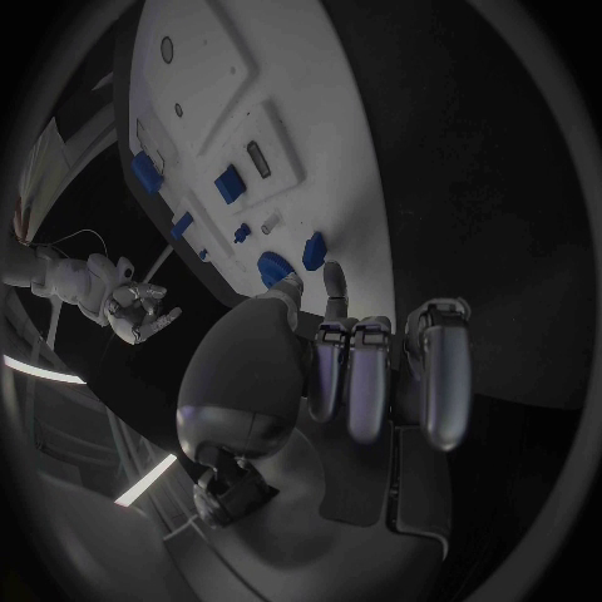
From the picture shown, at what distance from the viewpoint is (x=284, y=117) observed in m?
0.084

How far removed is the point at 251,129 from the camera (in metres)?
0.091

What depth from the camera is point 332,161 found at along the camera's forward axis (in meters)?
0.093

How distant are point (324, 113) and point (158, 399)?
1392 mm

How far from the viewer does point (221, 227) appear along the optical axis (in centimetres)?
22.0

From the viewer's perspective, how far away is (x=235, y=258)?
0.272 metres

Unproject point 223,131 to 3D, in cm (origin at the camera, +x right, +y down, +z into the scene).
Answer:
(-6.8, -11.5, 10.7)

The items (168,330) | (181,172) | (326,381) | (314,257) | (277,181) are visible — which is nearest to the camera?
(326,381)

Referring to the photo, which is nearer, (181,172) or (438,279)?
(438,279)

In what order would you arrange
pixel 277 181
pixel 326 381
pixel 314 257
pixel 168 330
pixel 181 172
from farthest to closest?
1. pixel 168 330
2. pixel 181 172
3. pixel 314 257
4. pixel 277 181
5. pixel 326 381

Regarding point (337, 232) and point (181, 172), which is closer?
point (337, 232)

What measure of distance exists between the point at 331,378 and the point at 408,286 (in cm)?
11.2

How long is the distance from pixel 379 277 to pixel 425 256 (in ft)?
0.144

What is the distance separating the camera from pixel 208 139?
0.368 feet

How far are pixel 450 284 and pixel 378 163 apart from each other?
0.096m

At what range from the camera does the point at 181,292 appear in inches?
41.85

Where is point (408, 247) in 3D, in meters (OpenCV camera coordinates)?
(0.080, -0.033, 0.114)

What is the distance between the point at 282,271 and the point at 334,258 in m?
0.068

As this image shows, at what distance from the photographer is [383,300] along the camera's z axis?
0.161 m

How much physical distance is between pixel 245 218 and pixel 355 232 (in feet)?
0.415

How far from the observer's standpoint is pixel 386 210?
0.340ft

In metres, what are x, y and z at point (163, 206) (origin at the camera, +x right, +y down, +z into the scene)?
(-0.338, -0.185, 0.304)

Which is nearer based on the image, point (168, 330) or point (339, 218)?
point (339, 218)
